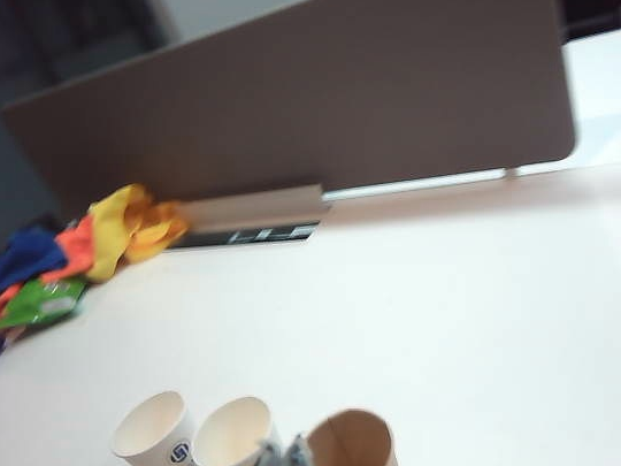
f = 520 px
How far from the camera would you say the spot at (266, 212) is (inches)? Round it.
40
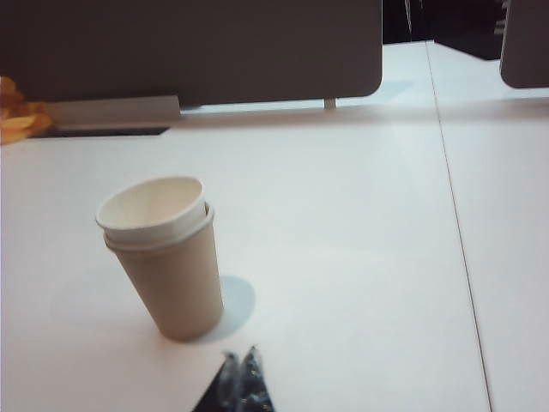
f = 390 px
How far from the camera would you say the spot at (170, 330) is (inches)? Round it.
12
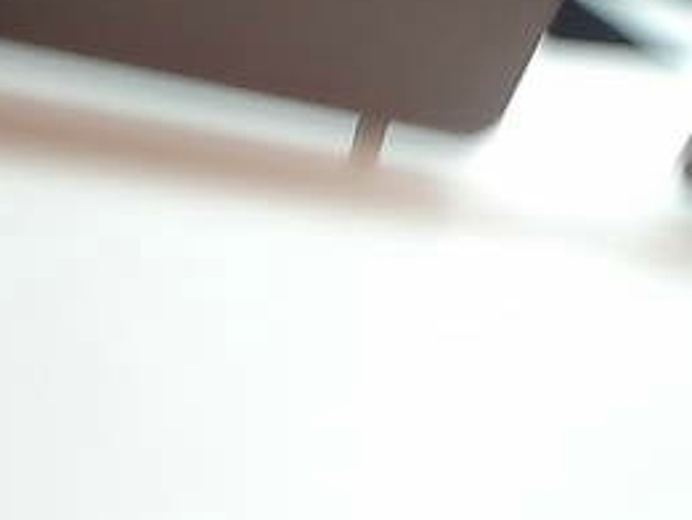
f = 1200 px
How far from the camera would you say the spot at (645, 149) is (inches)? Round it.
47
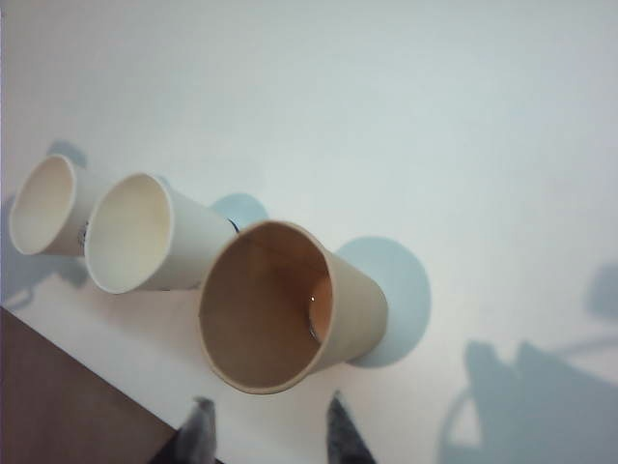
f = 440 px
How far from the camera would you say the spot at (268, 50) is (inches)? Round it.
14
